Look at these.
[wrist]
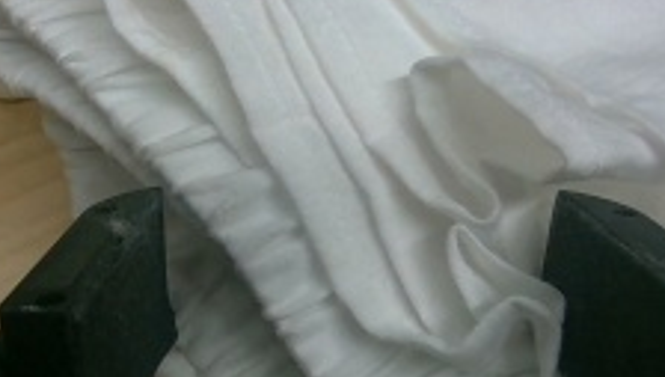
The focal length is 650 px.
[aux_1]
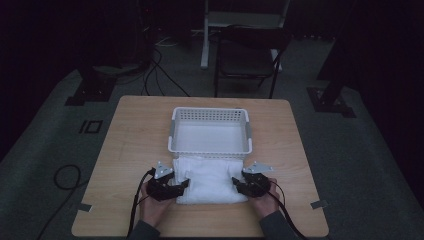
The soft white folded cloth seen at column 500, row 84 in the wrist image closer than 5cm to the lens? no
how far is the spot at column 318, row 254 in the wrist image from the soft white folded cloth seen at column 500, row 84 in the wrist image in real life about 4.0cm
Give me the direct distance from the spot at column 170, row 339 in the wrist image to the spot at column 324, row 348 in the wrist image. about 2.4cm
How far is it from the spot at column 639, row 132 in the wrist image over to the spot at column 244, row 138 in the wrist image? about 6.1cm
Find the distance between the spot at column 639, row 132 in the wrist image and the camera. about 10.2cm
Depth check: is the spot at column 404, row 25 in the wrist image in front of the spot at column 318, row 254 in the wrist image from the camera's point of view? no
